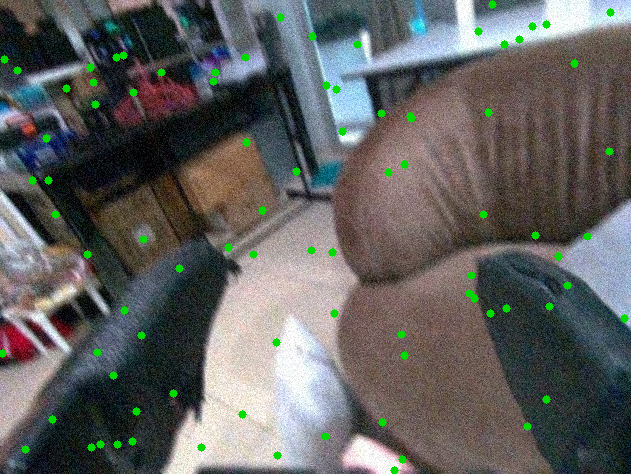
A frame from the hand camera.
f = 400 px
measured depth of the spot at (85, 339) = 6.3 centimetres
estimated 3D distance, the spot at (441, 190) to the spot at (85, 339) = 81.9 centimetres
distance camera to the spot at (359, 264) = 83.7 centimetres
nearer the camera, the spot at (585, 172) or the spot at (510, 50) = The spot at (585, 172)
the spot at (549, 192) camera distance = 76.9 centimetres
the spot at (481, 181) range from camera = 81.9 centimetres
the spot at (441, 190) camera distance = 82.4 centimetres
